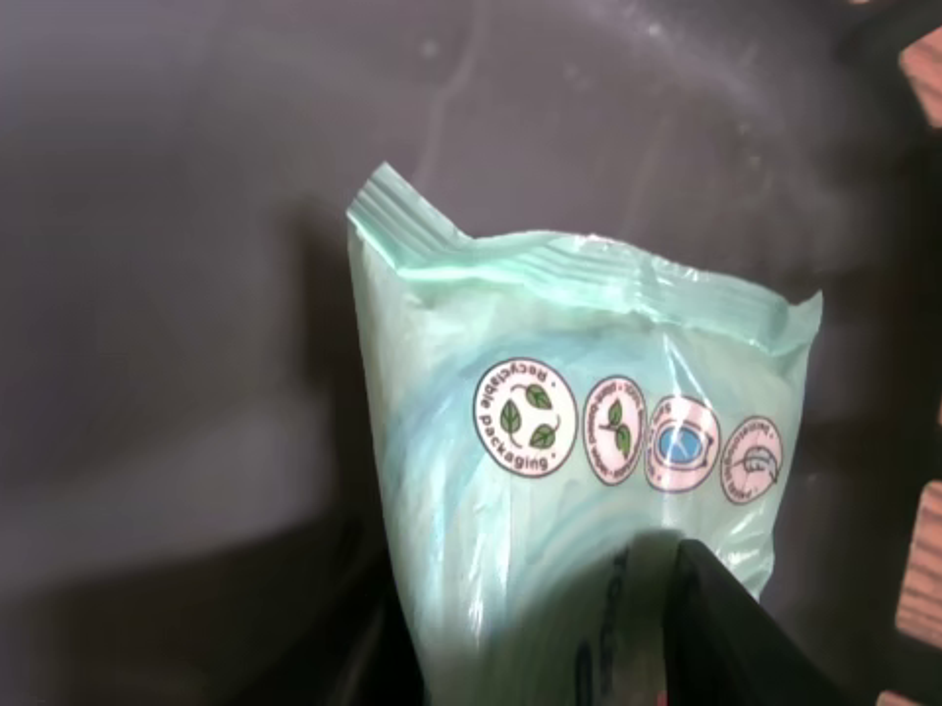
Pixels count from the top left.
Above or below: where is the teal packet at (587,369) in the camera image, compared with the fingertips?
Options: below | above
above
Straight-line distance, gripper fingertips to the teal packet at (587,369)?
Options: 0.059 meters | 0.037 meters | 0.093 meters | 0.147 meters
0.037 meters
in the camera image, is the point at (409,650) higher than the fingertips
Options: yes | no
no
